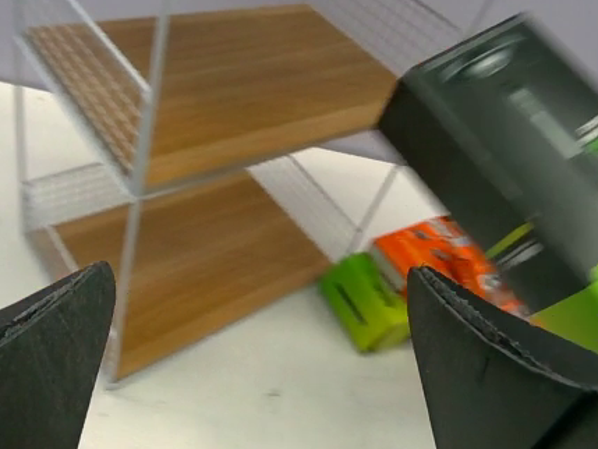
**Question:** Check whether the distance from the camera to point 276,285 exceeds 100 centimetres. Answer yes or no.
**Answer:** no

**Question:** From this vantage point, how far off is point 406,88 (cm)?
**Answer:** 29.2 centimetres

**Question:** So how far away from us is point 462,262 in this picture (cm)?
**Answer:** 59.4 centimetres

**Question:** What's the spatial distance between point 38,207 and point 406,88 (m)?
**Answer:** 0.445 metres

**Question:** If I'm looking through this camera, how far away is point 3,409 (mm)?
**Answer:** 89 millimetres

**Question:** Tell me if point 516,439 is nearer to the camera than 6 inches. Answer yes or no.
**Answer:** yes

